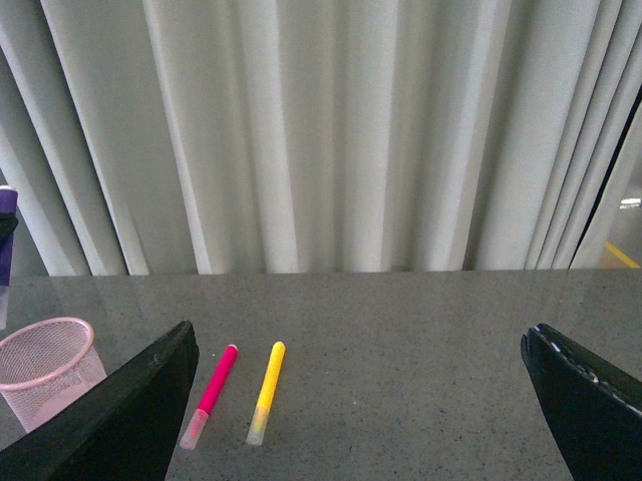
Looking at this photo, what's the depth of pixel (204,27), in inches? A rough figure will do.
Its depth is about 20in.

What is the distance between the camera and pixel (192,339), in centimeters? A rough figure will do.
About 10cm.

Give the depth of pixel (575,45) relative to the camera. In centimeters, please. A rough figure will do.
Roughly 47cm.

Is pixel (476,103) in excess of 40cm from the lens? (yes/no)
yes

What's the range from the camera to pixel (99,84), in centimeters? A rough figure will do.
Somewhere near 52cm.

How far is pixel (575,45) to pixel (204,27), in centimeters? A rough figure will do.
They're about 46cm apart.

